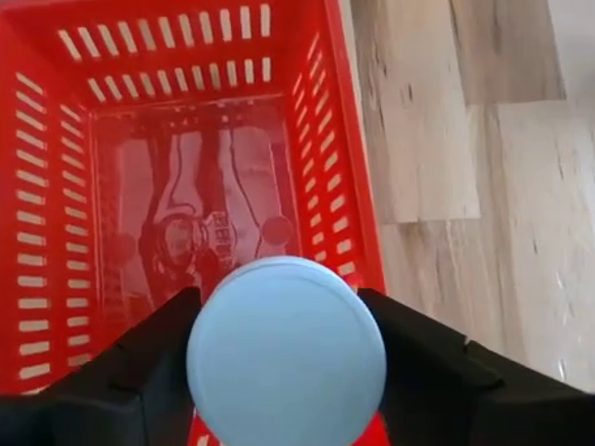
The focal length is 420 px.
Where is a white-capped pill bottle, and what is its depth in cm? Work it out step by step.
Location: (286, 357)
Opposite edges: (185, 361), (385, 361)
Size in the image = 385 − 185 = 200 px
Actual size ≈ 3.7 cm
Depth = focal length × actual size ÷ size in the image = 420 × 3.7 ÷ 200 = 7.8 cm
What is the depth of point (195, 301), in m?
0.10
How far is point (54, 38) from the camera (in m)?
0.14
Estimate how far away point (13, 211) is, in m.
0.13
